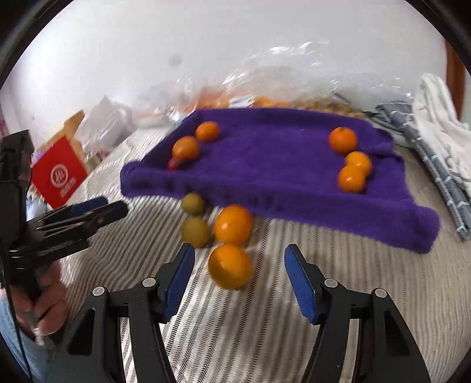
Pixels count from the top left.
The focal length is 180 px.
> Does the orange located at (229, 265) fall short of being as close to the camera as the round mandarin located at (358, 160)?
No.
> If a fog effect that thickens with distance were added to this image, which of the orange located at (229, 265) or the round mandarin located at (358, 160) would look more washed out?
The round mandarin.
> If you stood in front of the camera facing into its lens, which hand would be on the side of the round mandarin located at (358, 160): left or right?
Left.
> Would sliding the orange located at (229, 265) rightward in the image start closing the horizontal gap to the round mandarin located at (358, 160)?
Yes.
